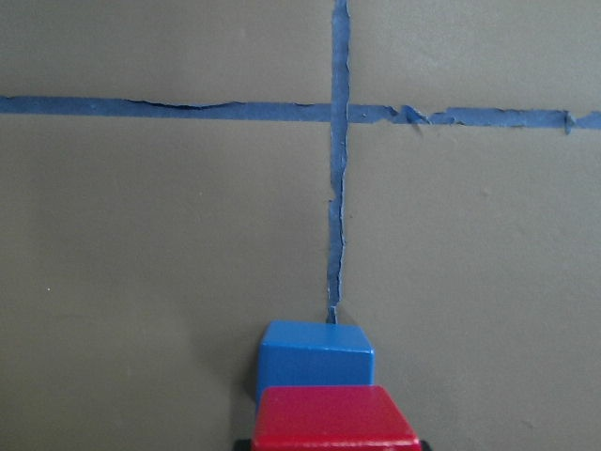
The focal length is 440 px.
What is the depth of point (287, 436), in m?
0.134
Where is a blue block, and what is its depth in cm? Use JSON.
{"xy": [316, 352], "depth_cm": 18.4}
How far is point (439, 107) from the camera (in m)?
0.238
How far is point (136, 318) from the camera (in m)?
0.235
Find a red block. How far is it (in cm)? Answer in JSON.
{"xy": [335, 417], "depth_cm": 14.6}
